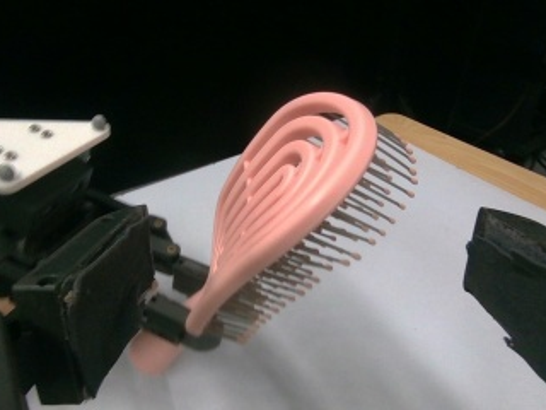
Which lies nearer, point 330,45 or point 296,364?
point 296,364

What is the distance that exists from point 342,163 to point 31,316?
7.9 cm

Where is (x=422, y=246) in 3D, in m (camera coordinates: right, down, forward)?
(0.146, 0.041, 0.364)

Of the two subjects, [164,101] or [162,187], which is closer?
[162,187]

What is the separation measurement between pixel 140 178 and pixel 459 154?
0.868 meters

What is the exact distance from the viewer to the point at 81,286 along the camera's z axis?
0.204ft

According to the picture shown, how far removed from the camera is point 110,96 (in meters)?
0.908

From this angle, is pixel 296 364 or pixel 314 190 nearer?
pixel 314 190

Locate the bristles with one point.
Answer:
[336, 234]

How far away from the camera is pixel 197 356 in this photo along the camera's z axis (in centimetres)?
28.4

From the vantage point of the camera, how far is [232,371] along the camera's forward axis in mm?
273

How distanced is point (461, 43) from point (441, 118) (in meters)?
0.288

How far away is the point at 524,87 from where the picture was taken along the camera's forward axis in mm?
1274

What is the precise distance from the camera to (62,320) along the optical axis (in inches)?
2.34

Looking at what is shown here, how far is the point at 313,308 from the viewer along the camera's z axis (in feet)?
1.027

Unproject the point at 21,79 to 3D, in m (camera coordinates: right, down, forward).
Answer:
(-0.530, -0.264, 0.771)

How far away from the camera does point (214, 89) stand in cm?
109.9

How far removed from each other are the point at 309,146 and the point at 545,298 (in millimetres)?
77
